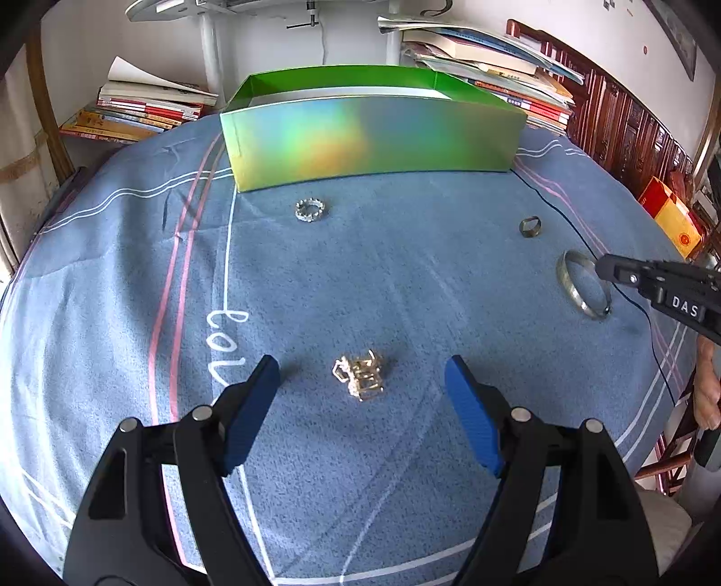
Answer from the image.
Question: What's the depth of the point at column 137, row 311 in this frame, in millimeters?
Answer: Depth: 135mm.

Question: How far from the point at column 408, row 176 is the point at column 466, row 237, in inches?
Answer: It's about 3in.

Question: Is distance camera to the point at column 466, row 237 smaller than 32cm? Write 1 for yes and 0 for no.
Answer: 1

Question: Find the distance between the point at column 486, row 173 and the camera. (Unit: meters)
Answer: About 0.25m from the camera.

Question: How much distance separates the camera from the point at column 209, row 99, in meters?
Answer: Close to 0.34m.

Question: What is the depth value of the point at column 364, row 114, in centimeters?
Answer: Around 18cm.

